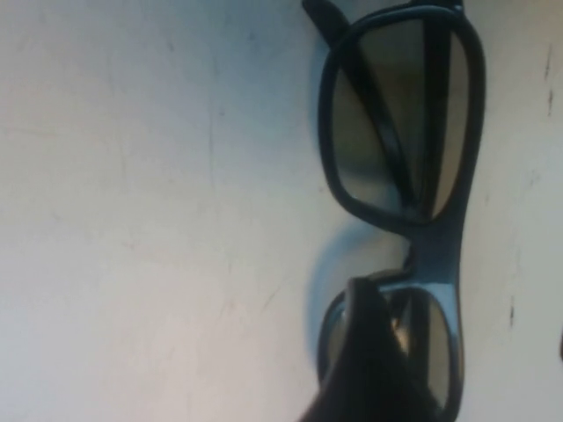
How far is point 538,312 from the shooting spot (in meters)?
0.212

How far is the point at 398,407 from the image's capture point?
70 millimetres

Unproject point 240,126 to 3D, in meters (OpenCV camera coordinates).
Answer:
(-0.012, -0.030, 0.167)

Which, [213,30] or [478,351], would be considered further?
[478,351]

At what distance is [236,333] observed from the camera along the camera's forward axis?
185mm

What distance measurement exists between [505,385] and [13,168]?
0.646ft

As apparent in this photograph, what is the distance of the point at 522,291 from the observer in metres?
0.207

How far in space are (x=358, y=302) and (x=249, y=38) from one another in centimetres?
9.5

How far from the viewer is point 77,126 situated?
0.156m

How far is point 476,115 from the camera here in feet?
0.583

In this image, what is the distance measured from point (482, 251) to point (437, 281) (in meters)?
0.037

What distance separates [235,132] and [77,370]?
9.3 cm

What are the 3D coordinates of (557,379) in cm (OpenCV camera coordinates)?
(11.5, 6.5, 22.3)

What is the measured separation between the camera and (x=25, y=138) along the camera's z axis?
154 millimetres

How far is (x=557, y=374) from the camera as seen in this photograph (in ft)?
0.730

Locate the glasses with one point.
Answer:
(400,123)

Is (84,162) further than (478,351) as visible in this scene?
No
